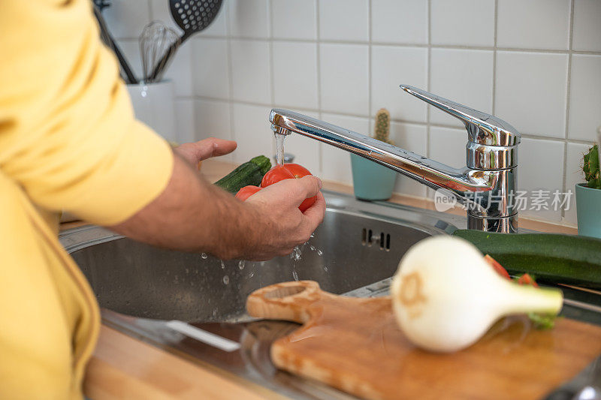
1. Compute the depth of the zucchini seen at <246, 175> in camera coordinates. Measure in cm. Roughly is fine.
Approximately 150 cm.
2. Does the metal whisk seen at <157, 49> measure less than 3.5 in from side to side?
Yes.
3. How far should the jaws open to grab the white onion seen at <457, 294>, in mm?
Approximately 104 mm.
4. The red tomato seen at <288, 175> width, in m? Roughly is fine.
Approximately 0.07 m.
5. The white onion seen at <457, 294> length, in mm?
Approximately 161 mm.
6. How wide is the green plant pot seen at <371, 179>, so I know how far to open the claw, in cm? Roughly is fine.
Approximately 8 cm.
